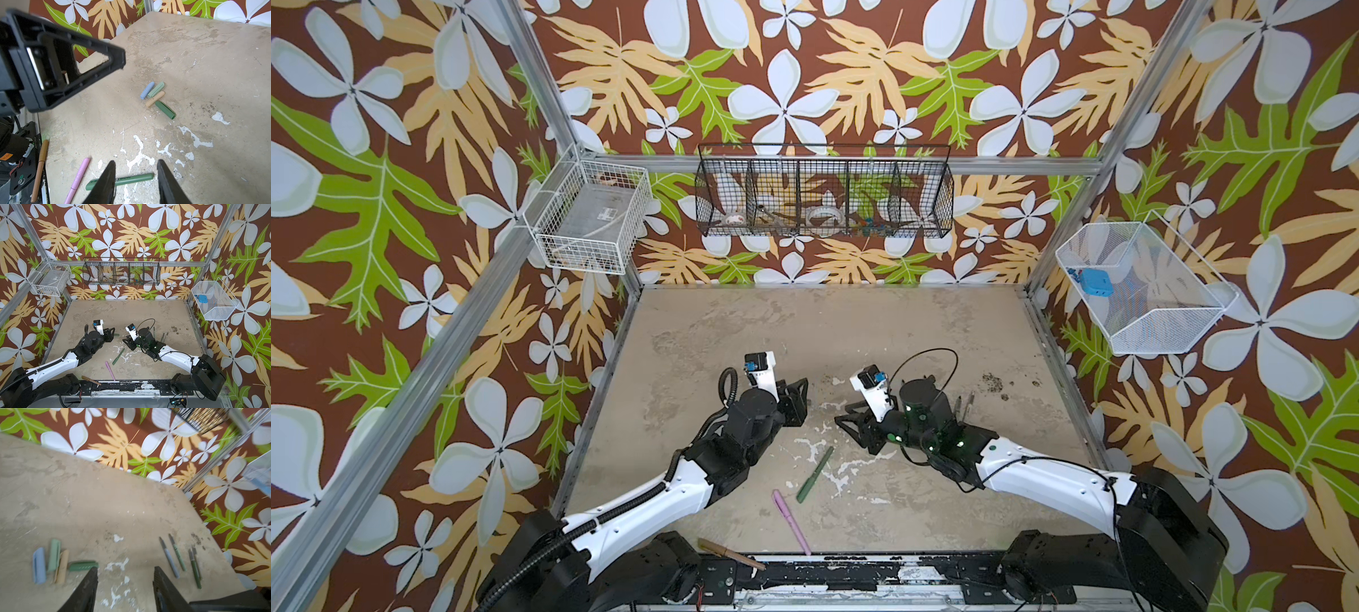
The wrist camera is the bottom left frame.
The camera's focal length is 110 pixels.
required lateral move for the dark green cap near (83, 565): left
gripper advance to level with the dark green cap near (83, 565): 10 centimeters
